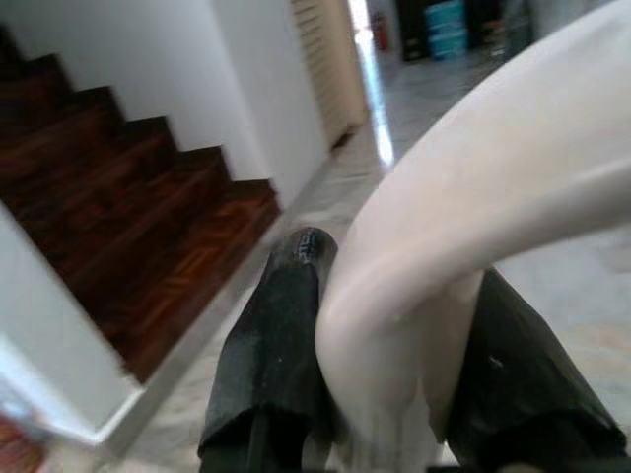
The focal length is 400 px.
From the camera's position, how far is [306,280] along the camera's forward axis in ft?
0.226

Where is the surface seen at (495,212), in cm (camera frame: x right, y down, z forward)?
(2.7, -0.3, 6.0)

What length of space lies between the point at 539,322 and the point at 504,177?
32 mm

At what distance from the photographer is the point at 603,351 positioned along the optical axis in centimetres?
88.3

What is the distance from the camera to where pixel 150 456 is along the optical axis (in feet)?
3.138

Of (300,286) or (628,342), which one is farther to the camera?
(628,342)

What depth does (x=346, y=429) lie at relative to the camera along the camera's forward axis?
6.4 cm

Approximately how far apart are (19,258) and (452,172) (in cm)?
98.7

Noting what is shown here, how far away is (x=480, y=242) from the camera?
6.2 cm

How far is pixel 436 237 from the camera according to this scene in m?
0.065

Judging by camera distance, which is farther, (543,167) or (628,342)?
(628,342)

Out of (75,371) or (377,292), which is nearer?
(377,292)

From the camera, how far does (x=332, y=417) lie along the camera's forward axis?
0.063m

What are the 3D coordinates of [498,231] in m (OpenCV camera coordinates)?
(0.028, 0.000, 0.061)

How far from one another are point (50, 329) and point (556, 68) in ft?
3.382

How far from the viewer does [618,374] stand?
2.745ft

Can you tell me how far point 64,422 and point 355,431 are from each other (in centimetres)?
115.5

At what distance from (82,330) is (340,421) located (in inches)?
40.08

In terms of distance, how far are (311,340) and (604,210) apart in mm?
46

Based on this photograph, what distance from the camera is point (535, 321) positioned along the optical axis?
0.073m

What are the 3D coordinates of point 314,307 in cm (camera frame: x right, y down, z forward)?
(0.0, 1.3, 6.5)
